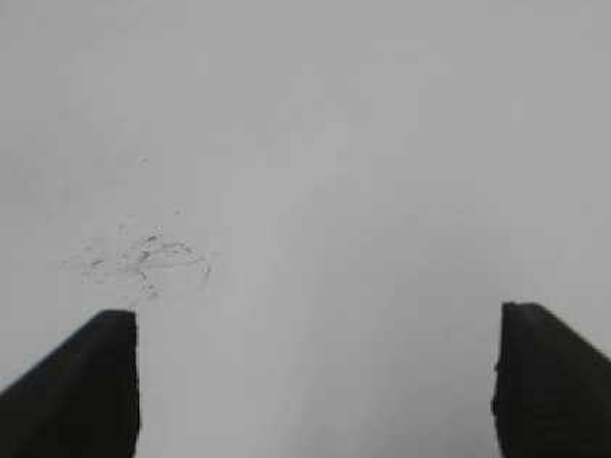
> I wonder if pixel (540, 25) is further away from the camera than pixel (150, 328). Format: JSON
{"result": true}
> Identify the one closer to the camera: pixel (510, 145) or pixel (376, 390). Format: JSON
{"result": "pixel (376, 390)"}
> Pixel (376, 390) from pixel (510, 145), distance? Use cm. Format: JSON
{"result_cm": 19}
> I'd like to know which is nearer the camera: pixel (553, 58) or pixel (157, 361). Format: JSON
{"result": "pixel (157, 361)"}
